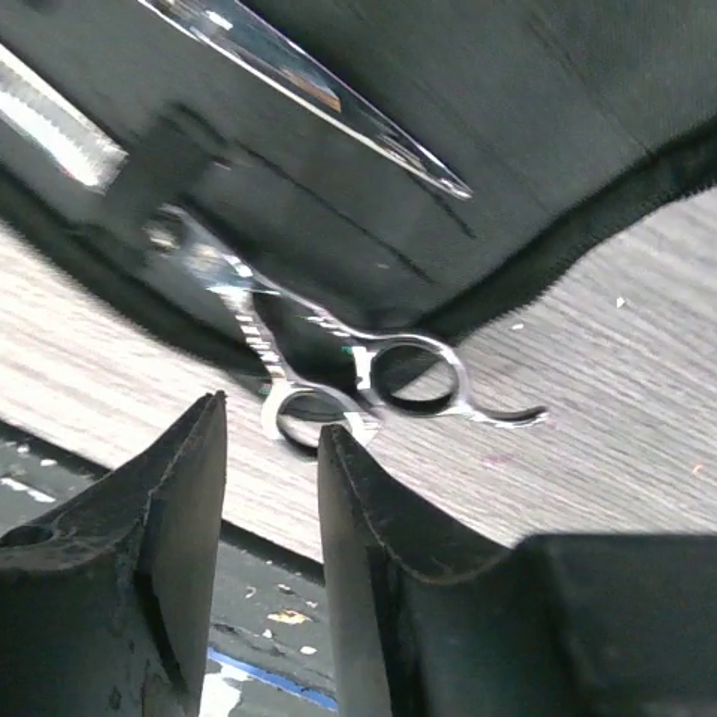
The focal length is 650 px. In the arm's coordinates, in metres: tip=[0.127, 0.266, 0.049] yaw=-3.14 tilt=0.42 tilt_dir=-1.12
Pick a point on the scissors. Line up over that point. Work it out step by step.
Scissors: at (188, 242)
Spot straight below the gripper: (283, 372)
Offset right in the picture ~ -0.022 m
Offset up in the picture ~ 0.036 m
Picture right, in the arm's axes = (cos(yaw), sin(yaw)) = (cos(-3.14), sin(-3.14)) = (-1.000, -0.002)
Picture up, in the arm's axes = (-sin(yaw), cos(yaw)) = (0.002, -1.000)
Move = offset right * picture right + offset up * picture up = -0.022 * (-1.000, -0.002) + 0.036 * (0.002, -1.000) = (0.022, -0.036) m
Target = tip + move = (0.127, 0.266) + (0.022, -0.036) = (0.149, 0.230) m
Distance to move = sqrt(0.022**2 + (-0.036)**2) = 0.042 m
Lined up already (within 0.02 m)? 0.042 >= 0.02, so no
